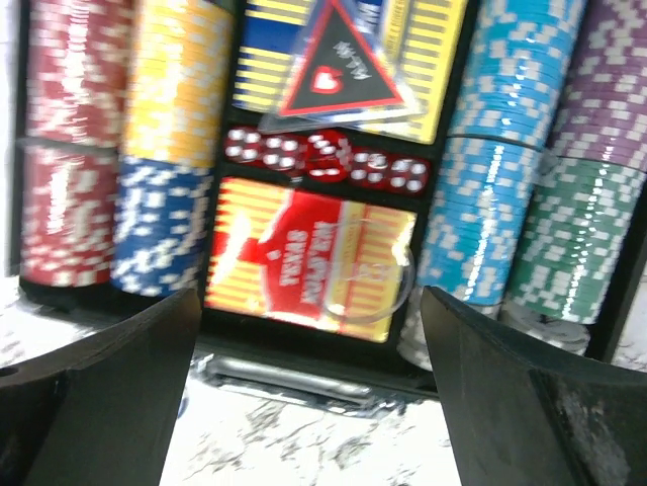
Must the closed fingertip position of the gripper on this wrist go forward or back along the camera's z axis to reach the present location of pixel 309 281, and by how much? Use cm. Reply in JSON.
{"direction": "forward", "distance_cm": 4.3}

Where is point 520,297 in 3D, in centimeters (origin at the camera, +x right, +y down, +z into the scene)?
(8.8, 2.4, 17.9)

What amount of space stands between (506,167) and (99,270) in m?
0.19

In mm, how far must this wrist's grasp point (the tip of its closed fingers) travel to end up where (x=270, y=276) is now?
49

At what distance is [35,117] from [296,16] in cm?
12.1

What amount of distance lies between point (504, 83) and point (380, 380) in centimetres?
13.9

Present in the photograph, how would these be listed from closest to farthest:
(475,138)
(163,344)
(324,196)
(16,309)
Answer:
(163,344)
(475,138)
(324,196)
(16,309)

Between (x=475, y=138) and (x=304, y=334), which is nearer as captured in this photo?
(x=475, y=138)

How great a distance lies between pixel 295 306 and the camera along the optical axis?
0.20 meters

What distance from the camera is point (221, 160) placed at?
187mm

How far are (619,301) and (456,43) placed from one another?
13.7 centimetres

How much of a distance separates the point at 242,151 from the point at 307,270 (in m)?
0.06

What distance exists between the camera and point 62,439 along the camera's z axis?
0.07 metres

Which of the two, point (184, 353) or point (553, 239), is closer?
point (184, 353)

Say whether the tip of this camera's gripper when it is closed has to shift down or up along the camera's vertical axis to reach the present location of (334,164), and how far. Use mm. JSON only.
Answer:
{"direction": "up", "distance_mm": 57}

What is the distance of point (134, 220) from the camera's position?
0.17 meters

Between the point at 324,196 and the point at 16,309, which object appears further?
the point at 16,309

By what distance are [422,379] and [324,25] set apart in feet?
0.53

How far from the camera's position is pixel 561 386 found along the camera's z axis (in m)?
0.06

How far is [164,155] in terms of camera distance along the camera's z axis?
0.552ft

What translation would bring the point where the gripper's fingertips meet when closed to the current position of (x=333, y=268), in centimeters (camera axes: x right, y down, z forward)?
(0.9, -0.8, 4.1)

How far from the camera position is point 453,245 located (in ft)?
0.56

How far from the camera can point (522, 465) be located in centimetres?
7.5

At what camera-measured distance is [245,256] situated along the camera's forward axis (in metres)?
0.19

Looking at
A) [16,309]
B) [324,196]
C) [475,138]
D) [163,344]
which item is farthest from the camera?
[16,309]

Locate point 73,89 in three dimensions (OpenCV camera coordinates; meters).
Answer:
(-0.108, -0.066, 0.167)

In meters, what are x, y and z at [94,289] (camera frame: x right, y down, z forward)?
(-0.115, 0.022, 0.195)
